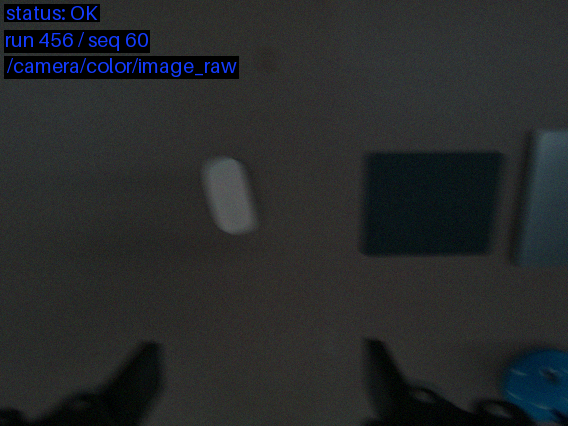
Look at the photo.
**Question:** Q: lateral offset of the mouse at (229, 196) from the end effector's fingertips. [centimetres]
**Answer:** 7.4 left

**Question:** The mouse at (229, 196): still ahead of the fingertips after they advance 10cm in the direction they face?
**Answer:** Yes

